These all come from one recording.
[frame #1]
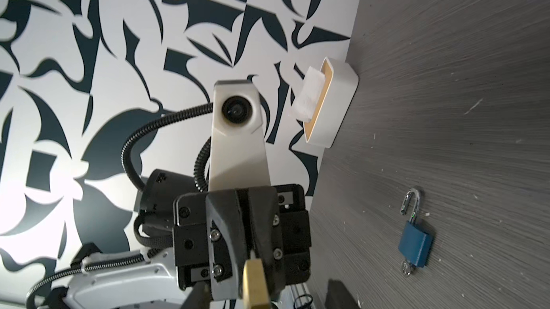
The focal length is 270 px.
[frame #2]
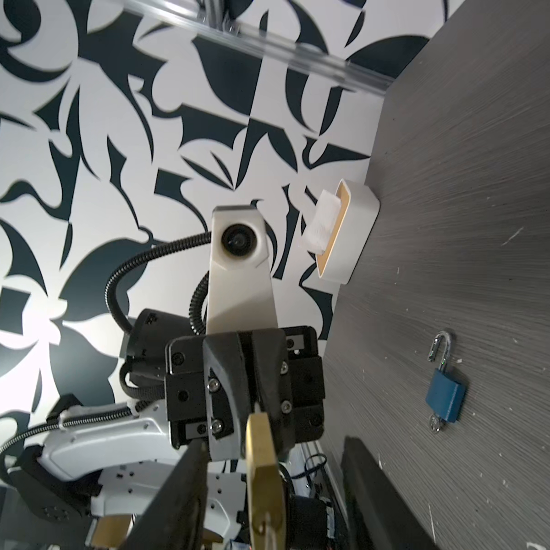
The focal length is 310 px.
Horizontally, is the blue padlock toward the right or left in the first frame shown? right
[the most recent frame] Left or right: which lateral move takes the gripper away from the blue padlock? left
